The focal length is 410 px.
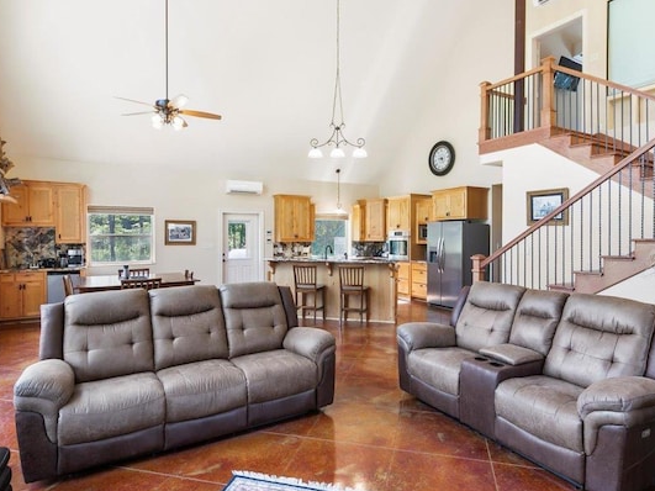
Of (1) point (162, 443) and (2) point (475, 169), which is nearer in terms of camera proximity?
(1) point (162, 443)

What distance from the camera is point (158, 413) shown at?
264cm

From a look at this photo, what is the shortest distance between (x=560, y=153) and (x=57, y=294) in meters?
7.80

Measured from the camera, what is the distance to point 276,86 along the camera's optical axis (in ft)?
24.0

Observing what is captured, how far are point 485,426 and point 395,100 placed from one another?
7066 mm

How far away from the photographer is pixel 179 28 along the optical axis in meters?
5.94

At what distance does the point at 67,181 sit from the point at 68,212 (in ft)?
1.98

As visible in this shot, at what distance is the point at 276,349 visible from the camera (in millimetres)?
3543

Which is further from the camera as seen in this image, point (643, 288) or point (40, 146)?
point (40, 146)

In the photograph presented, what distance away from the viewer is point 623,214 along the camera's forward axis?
4.43 metres

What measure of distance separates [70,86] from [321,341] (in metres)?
5.92

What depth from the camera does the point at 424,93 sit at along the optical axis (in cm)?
859

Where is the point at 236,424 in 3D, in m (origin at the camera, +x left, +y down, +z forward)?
(0.65, 1.28, 2.93)

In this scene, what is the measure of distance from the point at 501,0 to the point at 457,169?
9.94 feet

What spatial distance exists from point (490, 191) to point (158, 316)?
6419 millimetres

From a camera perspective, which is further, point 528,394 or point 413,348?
point 413,348

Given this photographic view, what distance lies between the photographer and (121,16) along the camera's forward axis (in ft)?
18.4

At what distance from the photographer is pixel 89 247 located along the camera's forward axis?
299 inches

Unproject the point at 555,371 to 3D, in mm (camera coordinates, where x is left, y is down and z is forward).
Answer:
(-1632, 903, 2876)

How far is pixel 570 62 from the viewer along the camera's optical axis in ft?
23.1

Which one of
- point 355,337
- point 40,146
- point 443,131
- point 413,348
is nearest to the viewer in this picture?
point 413,348

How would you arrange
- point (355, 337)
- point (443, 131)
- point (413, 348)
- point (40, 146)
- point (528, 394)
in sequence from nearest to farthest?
point (528, 394), point (413, 348), point (355, 337), point (40, 146), point (443, 131)

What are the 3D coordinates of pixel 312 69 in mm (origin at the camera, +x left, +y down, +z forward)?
(259, -3140, 7254)
